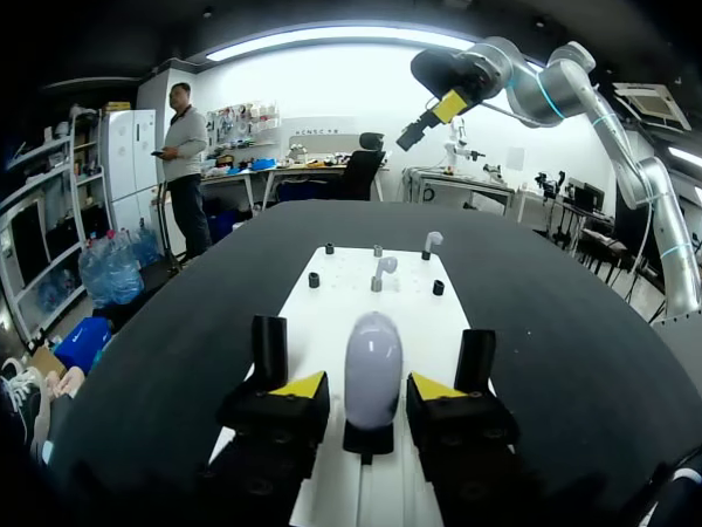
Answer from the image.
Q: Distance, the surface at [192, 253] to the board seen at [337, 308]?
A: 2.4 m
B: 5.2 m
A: A
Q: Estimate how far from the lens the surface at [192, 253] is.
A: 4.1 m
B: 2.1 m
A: B
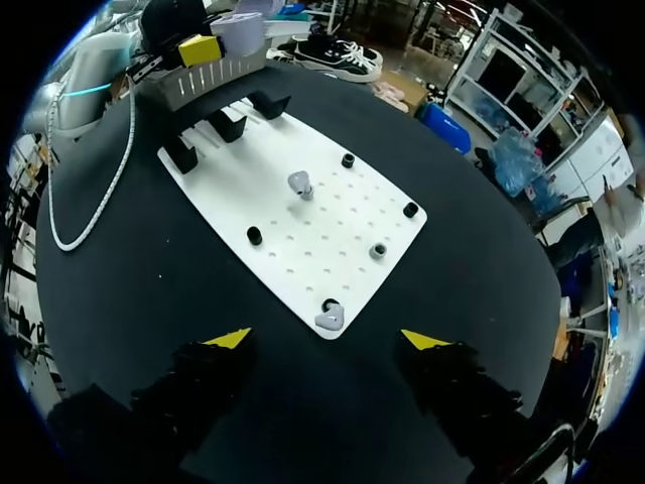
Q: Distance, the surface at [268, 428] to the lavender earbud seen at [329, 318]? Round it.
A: 0.1 m
